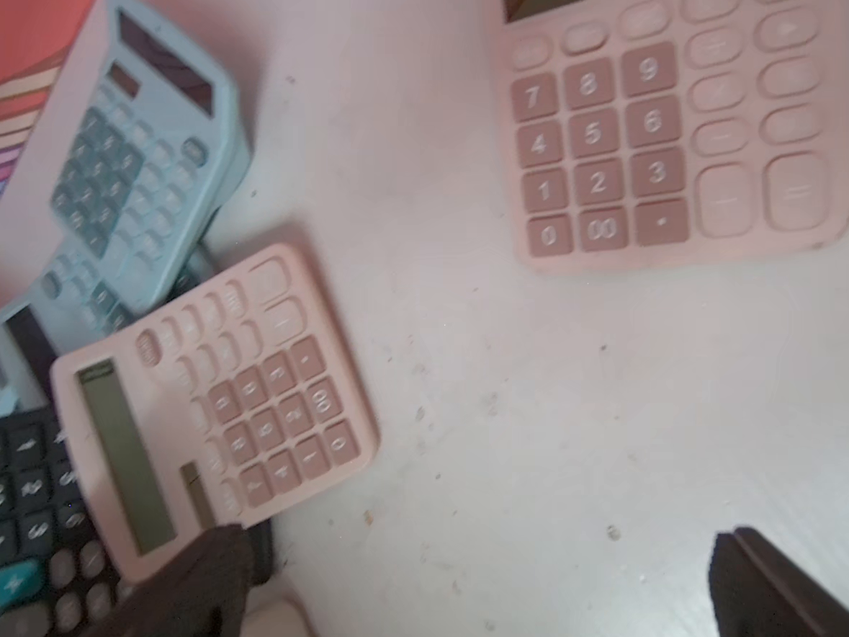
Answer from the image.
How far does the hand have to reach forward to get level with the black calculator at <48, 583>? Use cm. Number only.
10.1
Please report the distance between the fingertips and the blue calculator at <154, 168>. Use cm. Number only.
28.4
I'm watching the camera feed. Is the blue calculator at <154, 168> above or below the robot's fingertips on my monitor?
above
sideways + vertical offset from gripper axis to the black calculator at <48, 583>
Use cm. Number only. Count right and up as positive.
[-23.9, -16.5]
